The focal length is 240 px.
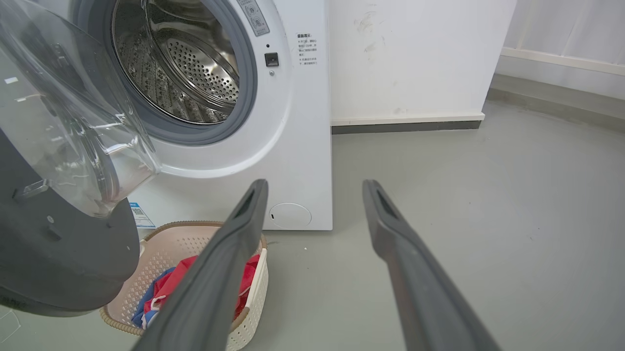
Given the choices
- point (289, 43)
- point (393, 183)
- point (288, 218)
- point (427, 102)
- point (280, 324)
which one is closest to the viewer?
point (289, 43)

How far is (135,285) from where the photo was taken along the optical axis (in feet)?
1.694

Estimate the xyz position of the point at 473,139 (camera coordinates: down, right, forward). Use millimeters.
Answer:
(-146, 702, 1018)

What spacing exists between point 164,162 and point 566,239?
3.469ft

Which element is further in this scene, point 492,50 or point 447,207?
point 492,50

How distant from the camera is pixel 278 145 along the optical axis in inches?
19.98

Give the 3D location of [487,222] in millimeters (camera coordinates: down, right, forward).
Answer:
(142, 520, 690)

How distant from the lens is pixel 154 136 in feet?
1.776

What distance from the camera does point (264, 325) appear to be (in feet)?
1.751

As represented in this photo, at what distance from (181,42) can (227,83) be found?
0.582 ft

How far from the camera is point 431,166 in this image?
90.6 cm

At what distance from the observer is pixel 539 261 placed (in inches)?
23.01

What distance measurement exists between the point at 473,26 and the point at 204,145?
3.251 ft

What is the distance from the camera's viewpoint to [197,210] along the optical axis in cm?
66.4

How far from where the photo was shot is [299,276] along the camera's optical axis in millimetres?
616

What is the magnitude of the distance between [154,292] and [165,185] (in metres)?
0.249

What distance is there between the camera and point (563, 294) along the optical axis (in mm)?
516

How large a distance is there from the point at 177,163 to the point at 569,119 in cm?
164.1

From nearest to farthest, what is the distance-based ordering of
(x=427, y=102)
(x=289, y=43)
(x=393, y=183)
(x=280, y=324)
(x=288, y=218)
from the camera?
1. (x=289, y=43)
2. (x=280, y=324)
3. (x=288, y=218)
4. (x=393, y=183)
5. (x=427, y=102)

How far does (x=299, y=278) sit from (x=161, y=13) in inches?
33.84

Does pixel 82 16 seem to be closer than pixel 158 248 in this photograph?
Yes

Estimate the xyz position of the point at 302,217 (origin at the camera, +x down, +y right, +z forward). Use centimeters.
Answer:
(11.8, -1.9, 65.1)

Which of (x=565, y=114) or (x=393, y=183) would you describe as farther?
(x=565, y=114)
